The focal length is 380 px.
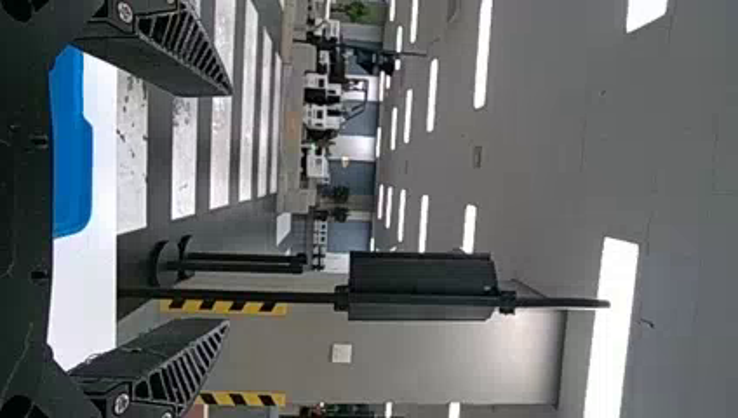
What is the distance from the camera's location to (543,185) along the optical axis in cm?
287.1

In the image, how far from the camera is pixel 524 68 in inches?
127.44

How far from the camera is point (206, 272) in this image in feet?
8.40

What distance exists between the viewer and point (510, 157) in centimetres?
343.2

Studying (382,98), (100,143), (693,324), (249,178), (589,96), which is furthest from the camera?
(382,98)

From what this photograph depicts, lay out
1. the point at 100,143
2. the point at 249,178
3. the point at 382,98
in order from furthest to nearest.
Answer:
the point at 382,98 → the point at 249,178 → the point at 100,143

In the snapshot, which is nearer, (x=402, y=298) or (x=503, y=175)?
(x=402, y=298)

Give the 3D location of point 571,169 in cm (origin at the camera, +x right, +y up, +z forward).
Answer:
(136.2, 24.9, 252.7)

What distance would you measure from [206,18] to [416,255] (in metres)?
2.36

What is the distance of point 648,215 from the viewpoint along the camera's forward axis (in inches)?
74.59

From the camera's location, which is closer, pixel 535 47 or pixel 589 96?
pixel 589 96

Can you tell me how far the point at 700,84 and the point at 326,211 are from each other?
30.374 ft

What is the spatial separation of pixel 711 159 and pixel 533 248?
4.928 feet

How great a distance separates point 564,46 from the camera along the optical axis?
2.67 meters

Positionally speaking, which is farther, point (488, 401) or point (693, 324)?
point (488, 401)

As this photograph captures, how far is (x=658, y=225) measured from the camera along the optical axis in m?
1.83

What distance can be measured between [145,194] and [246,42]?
2.43 meters

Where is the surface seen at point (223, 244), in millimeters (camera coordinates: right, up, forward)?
(-1357, -354, 3495)

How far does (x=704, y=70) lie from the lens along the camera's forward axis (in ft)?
5.35

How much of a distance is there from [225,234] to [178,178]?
1.19 m

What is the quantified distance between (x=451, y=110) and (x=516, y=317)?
11.378 feet

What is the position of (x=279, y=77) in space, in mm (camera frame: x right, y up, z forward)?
(-1383, 1979, 5751)

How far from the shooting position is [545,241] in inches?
110.29
